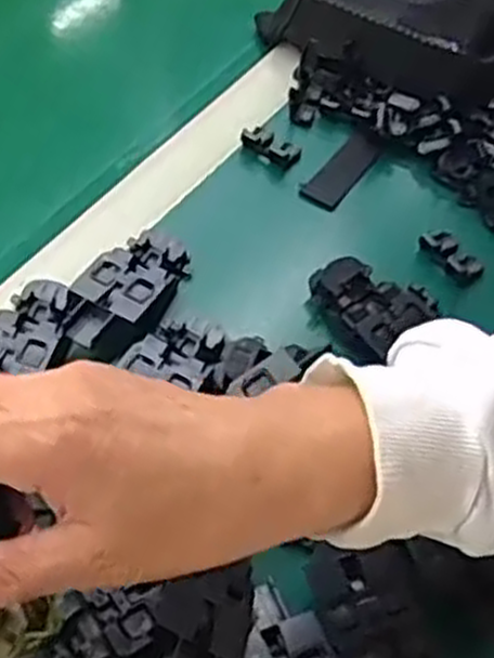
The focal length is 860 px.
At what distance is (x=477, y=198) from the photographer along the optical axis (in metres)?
0.56

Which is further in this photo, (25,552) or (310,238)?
(310,238)

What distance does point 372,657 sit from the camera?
391 millimetres

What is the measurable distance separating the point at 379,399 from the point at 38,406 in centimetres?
11.9

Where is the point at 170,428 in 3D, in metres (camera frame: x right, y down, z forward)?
(-0.025, 0.032, 0.283)

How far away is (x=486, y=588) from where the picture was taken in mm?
400

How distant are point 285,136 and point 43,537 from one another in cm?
37.8

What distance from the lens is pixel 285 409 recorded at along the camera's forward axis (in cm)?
30.9

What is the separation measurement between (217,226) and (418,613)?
25.1 cm

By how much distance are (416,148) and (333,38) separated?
0.332 ft

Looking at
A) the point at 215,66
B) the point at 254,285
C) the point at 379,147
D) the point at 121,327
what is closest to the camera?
the point at 121,327

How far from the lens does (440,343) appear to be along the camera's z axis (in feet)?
1.11

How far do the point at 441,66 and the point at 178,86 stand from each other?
25.0 cm

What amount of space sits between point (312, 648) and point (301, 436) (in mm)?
133

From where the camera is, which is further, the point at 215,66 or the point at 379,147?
the point at 215,66

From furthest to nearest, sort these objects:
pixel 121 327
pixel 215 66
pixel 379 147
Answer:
pixel 215 66 → pixel 379 147 → pixel 121 327

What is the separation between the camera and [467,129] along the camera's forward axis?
57.8 centimetres

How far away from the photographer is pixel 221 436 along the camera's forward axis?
290mm

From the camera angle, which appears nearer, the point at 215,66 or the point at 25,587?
the point at 25,587

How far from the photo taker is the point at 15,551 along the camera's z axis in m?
0.27

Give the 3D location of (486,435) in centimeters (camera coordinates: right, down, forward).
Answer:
(8.1, 3.6, 30.8)

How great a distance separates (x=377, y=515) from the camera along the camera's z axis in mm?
305

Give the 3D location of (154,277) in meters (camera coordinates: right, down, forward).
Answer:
(-0.053, -0.030, 0.489)
